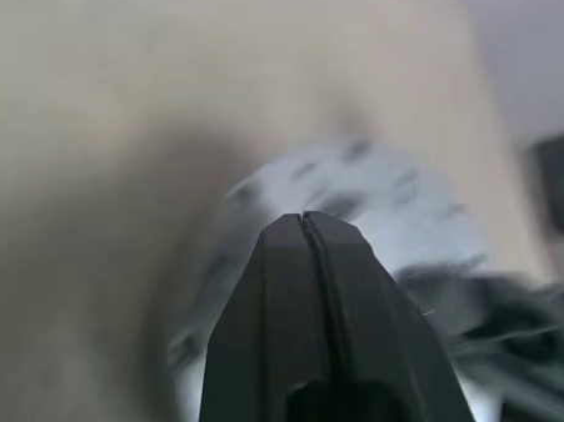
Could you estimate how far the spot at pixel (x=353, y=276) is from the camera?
0.071 metres from the camera.
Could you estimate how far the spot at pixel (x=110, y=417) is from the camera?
0.102 metres from the camera.
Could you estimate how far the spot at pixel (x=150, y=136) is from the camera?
0.139 metres from the camera.
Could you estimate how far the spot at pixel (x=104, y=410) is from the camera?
0.102 metres from the camera.
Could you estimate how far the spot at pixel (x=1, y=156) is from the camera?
0.103 metres from the camera.
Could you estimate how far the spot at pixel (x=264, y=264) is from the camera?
0.074 metres from the camera.
